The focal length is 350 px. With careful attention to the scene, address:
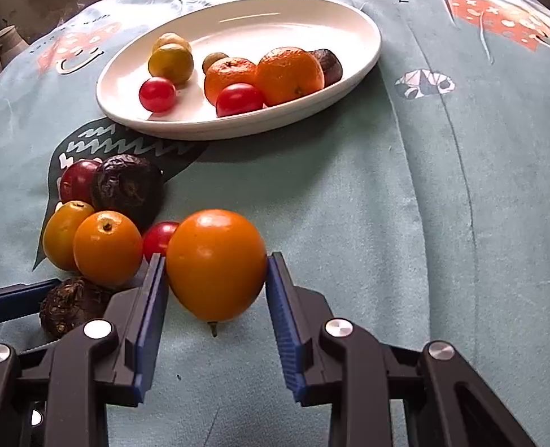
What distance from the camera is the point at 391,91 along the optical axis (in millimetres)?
229

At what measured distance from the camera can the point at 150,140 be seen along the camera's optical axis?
0.249 meters

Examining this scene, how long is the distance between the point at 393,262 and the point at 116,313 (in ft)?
0.374

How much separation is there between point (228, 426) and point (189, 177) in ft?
0.502

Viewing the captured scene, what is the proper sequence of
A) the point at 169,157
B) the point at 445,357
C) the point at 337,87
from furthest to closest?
1. the point at 169,157
2. the point at 337,87
3. the point at 445,357

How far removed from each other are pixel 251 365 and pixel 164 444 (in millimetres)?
52

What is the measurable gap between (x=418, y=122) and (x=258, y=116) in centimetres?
10.4

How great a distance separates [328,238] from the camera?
6.53 inches

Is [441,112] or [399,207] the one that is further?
[441,112]

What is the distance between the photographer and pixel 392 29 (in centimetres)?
28.0

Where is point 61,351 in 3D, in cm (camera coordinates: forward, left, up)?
(6.5, 4.7, -3.1)

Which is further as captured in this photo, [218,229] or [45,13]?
[45,13]

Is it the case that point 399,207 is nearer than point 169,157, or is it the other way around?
point 399,207

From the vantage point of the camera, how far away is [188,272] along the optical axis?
10.9cm

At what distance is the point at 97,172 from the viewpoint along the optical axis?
0.184m

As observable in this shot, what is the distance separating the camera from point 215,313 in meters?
0.114

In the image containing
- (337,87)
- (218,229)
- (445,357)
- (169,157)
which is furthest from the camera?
(169,157)

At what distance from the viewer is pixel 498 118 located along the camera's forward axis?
196 millimetres

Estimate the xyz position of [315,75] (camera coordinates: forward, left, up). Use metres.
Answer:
(0.204, -0.028, 0.092)

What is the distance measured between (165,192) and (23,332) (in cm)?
12.8

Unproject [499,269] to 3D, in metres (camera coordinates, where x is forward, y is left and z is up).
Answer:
(0.142, -0.109, -0.026)

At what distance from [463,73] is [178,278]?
0.256m

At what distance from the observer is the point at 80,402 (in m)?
0.053
